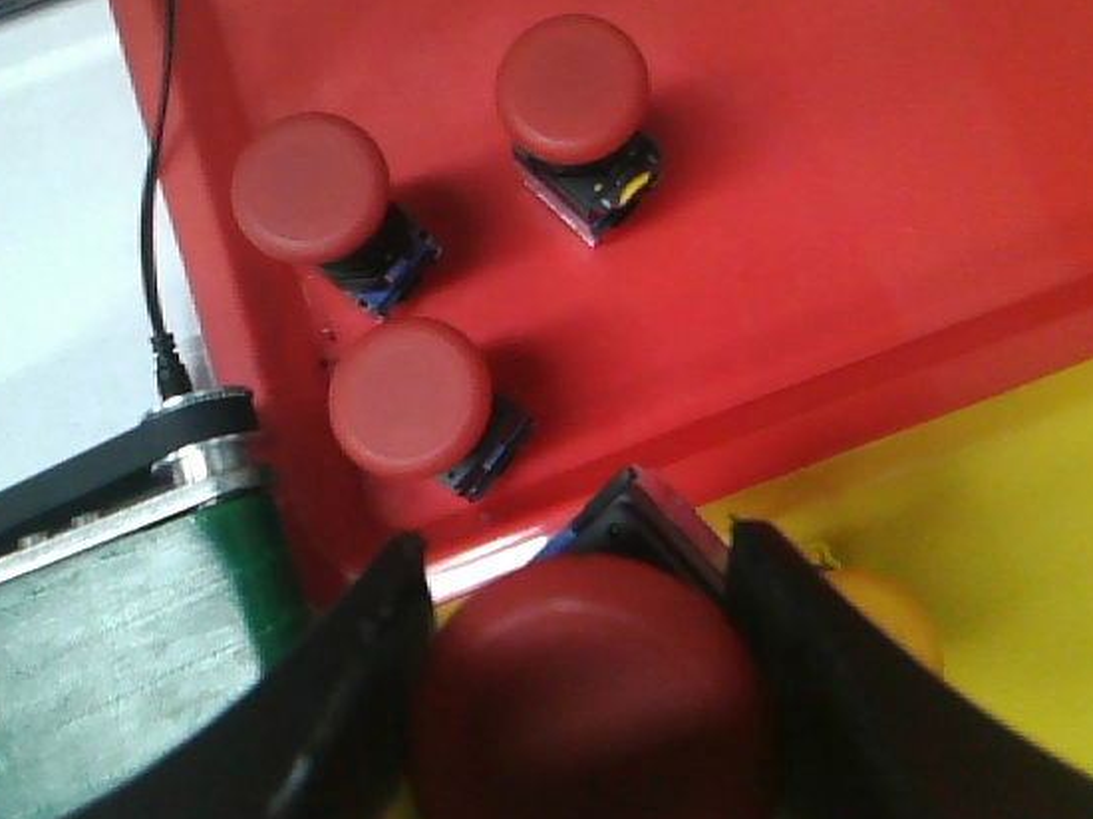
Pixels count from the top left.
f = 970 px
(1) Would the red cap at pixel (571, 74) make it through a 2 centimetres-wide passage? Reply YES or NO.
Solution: NO
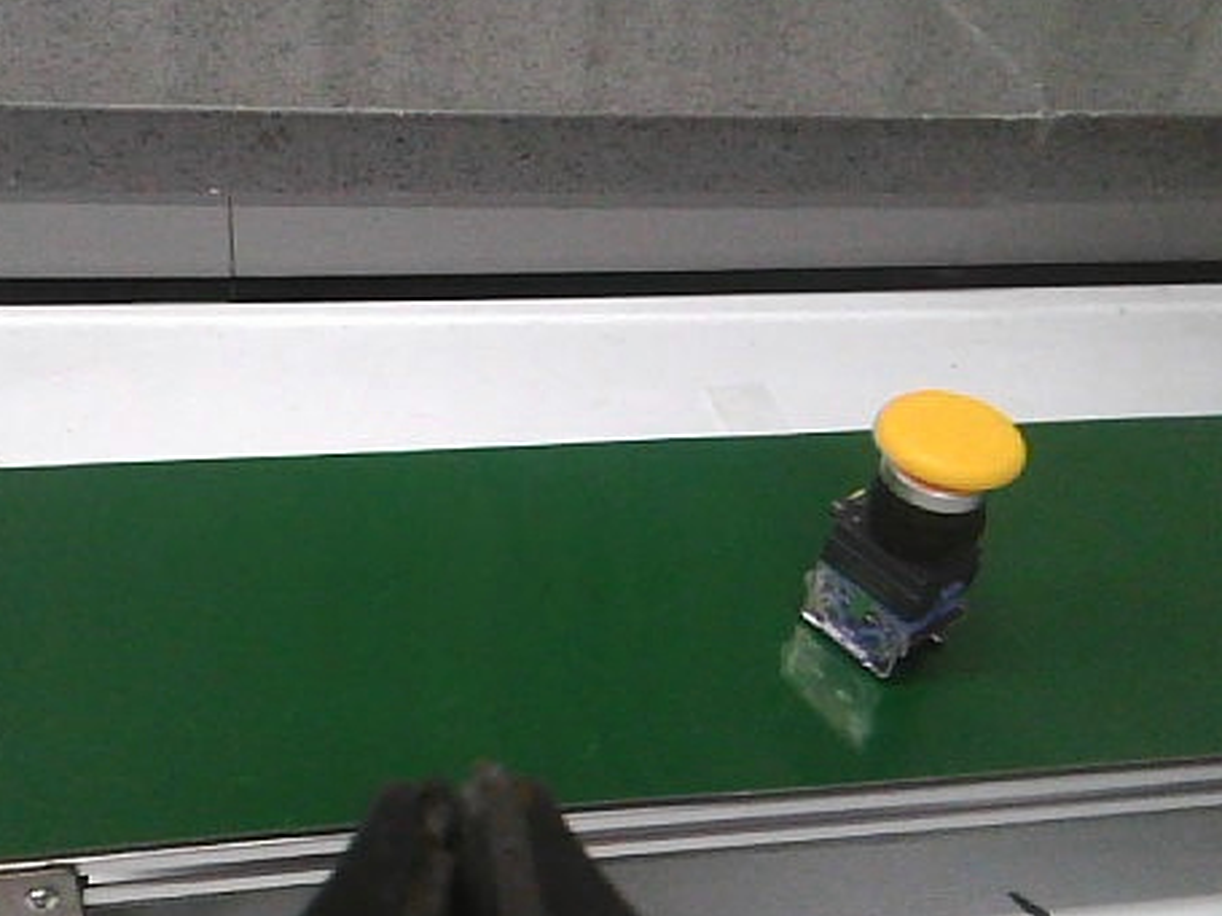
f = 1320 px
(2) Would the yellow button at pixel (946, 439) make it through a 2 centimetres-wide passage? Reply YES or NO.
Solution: NO
